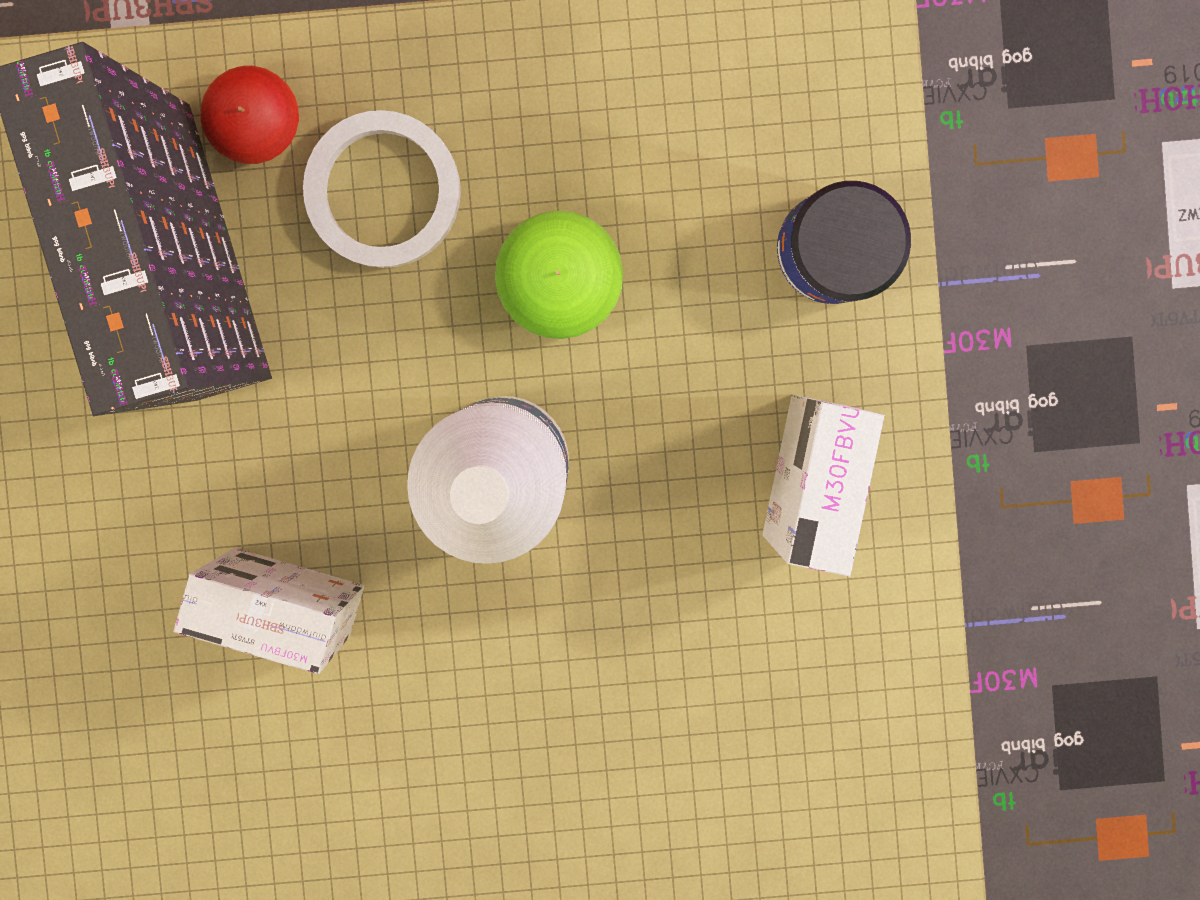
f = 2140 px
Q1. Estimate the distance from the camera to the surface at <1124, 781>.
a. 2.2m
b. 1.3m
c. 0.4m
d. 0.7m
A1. a.

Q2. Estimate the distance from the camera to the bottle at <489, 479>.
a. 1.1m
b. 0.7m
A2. a.

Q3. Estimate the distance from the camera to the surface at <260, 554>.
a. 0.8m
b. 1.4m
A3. b.

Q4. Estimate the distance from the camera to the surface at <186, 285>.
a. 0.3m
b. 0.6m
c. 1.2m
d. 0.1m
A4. c.

